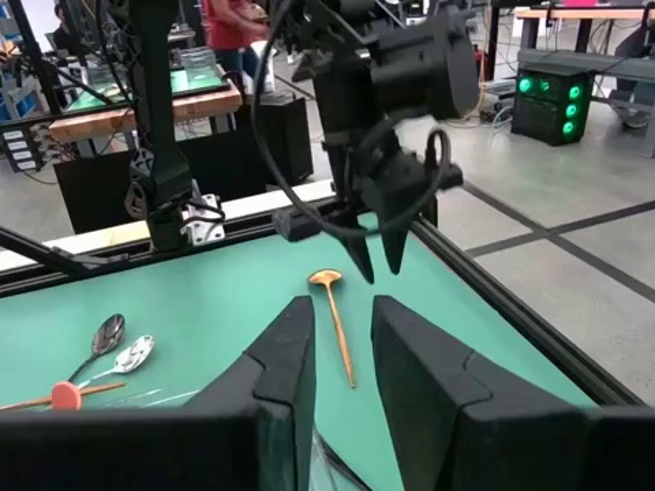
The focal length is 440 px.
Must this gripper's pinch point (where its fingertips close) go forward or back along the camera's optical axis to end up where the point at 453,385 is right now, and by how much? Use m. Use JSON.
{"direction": "back", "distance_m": 0.044}

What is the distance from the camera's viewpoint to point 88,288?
628mm

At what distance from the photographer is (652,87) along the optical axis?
9.840 ft

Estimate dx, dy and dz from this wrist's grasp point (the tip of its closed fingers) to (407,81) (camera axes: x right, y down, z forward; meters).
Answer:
(0.055, -0.138, 0.217)

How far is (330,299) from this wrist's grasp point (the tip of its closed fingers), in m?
0.443

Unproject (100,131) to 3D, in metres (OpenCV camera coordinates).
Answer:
(-0.929, -0.466, 1.741)

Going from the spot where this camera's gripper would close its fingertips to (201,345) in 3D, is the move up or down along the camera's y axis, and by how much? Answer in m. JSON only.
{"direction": "down", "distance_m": 0.098}

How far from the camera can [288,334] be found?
8.2 cm

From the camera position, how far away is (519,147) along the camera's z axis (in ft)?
10.949

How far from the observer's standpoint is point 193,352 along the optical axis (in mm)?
496

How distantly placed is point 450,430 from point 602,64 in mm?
3674

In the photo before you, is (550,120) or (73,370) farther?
(550,120)

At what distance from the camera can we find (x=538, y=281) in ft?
6.454

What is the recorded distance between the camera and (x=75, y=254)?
25.74 inches

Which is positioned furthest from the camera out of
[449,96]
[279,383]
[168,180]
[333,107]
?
[168,180]

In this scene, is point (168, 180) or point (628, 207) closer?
point (168, 180)

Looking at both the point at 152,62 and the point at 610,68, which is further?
the point at 610,68

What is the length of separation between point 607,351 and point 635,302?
0.345 m

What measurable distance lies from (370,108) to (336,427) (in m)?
0.278

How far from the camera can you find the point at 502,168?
305.3 cm

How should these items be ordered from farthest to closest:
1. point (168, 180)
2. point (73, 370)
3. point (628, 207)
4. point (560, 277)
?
1. point (628, 207)
2. point (560, 277)
3. point (168, 180)
4. point (73, 370)

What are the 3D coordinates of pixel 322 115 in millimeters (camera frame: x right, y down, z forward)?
(-5, -111, 379)

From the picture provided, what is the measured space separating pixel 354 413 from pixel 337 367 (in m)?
0.061

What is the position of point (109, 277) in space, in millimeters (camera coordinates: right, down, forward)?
(-330, 48, 649)

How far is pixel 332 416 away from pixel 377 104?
27.7 cm

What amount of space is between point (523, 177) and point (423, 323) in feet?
10.139

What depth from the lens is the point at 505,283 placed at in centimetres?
197.4
